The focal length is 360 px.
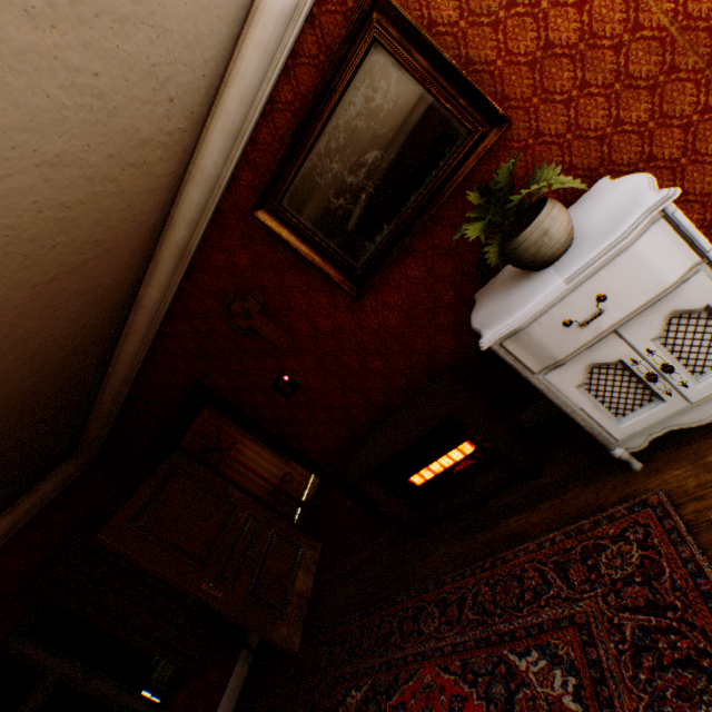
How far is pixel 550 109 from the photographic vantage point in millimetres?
1908

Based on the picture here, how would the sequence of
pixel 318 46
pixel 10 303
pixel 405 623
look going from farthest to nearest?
1. pixel 405 623
2. pixel 318 46
3. pixel 10 303

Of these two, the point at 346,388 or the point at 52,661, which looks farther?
the point at 52,661

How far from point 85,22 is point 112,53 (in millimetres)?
164

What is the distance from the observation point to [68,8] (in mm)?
1174

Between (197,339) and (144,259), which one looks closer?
(144,259)

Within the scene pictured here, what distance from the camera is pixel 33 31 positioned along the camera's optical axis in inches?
44.7

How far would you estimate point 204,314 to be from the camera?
121 inches

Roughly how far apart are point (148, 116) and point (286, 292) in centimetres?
133

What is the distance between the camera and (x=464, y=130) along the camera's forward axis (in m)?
2.02

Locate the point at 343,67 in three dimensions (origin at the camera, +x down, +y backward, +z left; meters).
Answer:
(-1.61, -1.98, 0.07)

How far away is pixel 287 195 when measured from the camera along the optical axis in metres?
2.41

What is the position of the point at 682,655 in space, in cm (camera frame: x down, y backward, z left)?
(117, -138, -127)

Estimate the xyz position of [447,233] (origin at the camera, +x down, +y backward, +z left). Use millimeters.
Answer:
(-804, -2328, -600)

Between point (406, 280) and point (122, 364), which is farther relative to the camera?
point (122, 364)

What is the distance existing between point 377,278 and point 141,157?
1534 mm

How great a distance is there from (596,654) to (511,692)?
493mm

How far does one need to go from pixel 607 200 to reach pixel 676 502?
1.52 metres

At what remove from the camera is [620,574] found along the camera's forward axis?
1.72 m

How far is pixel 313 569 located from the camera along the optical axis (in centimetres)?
438

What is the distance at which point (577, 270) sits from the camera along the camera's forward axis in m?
1.54

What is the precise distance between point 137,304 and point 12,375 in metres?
1.00

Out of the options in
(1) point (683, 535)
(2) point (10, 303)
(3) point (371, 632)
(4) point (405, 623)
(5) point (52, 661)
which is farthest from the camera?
(5) point (52, 661)
